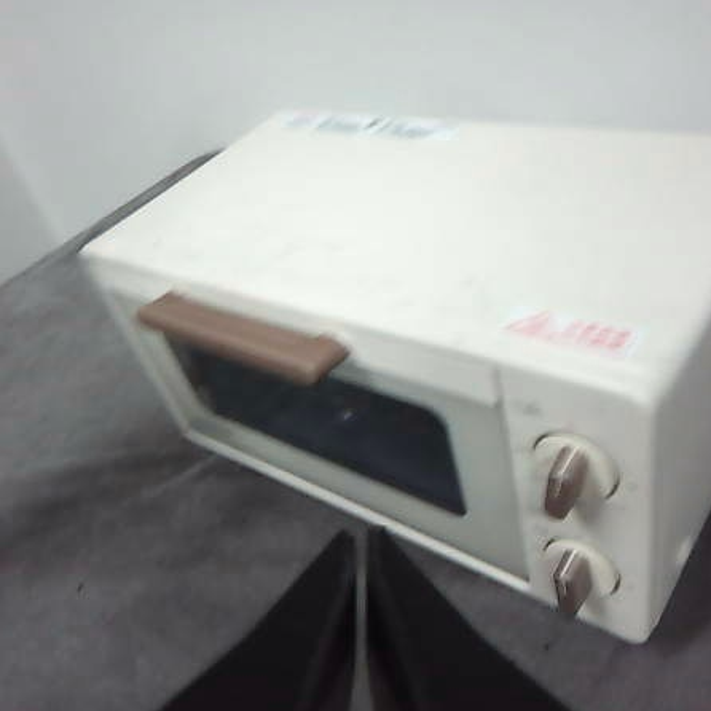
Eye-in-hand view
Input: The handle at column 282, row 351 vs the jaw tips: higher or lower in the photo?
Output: The handle at column 282, row 351 is higher in the photo.
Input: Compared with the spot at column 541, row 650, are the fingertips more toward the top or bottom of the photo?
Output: The fingertips are closer to the top edge than the spot at column 541, row 650.
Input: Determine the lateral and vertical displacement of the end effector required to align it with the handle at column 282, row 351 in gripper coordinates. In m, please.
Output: It's 0.036 metres to the left and 0.040 metres down in the gripper's frame.
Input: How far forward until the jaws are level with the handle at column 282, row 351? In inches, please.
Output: It's 8.8 inches.
